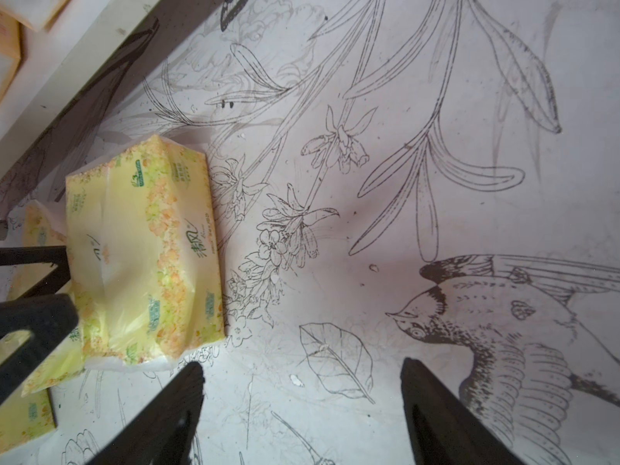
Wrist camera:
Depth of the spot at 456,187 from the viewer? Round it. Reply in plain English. Roughly 12 centimeters.
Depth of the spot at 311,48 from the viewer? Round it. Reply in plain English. Roughly 16 centimeters.
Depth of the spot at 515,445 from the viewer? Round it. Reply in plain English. Roughly 11 centimeters.
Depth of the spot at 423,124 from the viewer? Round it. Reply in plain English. Roughly 13 centimeters.
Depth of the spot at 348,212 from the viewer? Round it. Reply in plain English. Roughly 14 centimeters.
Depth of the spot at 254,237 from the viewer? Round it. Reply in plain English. Roughly 17 centimeters.
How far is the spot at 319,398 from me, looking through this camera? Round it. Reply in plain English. I'd estimate 14 centimeters.
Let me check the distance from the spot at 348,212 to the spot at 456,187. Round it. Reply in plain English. Around 5 centimeters.
